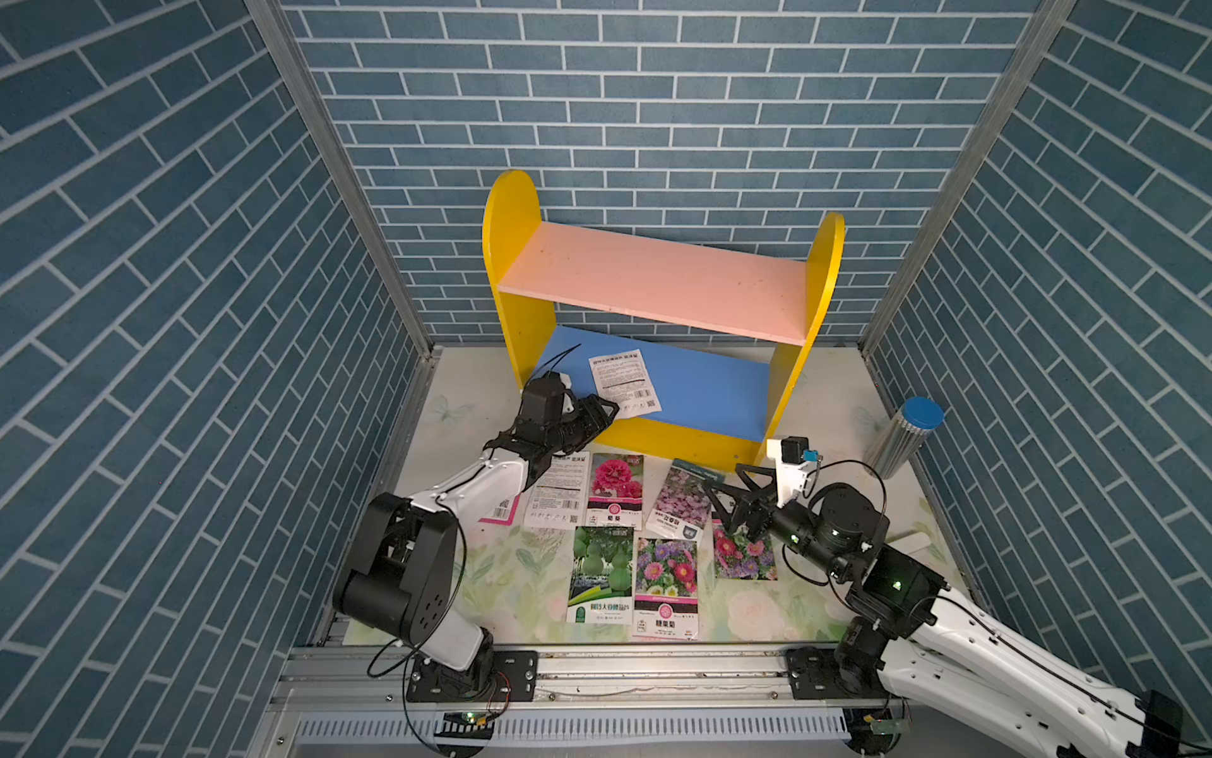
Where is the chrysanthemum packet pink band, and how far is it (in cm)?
(666, 575), 85.4 cm
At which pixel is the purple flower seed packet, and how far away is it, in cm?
(682, 506), 93.6 cm
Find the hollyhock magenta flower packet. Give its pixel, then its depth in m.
(616, 485), 0.975 m
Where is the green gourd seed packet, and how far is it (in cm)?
(601, 589), 83.4 cm
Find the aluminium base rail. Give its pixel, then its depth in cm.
(724, 702), 73.5 cm
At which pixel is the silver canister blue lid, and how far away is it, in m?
(903, 436), 0.881 m
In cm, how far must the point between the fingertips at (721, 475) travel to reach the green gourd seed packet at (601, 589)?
32.6
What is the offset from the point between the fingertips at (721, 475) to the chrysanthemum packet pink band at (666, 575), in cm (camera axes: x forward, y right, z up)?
15.2, -7.1, -21.2
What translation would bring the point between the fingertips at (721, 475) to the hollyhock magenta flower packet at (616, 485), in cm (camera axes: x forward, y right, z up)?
27.3, -16.7, -7.3
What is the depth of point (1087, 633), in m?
0.685
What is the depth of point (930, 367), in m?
1.027
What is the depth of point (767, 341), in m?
0.695
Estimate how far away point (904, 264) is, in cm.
107.0
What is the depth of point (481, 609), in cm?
82.3
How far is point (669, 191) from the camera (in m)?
0.943
